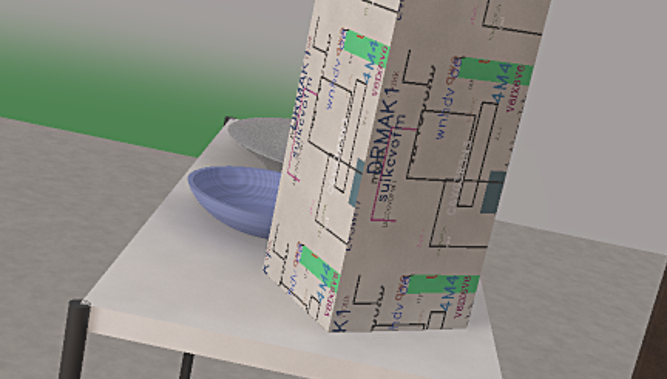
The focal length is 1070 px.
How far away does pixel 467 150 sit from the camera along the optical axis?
1.530ft

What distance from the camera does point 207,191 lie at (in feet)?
1.954

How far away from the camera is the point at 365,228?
45.4 centimetres

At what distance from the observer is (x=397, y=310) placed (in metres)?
0.477

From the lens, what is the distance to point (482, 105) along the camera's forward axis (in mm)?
462

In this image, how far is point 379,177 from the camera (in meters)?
0.449

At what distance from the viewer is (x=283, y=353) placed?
44.1cm
